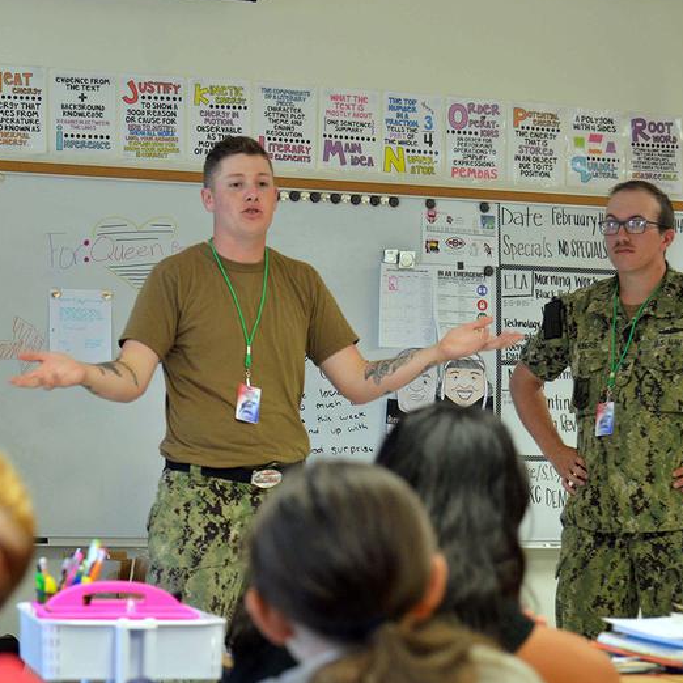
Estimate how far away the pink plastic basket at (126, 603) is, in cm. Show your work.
Edges: (33, 608), (196, 609)
Physical span ≈ 30.2 cm
Span in the image = √((196 − 33)² + (609 − 608)²) = 163 px
Focal length ≈ 1280 px
Depth = focal length × physical span / span in the image = 1280 × 30.2 / 163 = 237.2 cm
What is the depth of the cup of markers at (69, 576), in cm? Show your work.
Edges: (34, 583), (107, 552)
Physical span ≈ 16.1 cm
Span in the image = √((107 − 34)² + (583 − 552)²) = 79 px
Depth = focal length × physical span / span in the image = 1280 × 16.1 / 79 = 260.9 cm
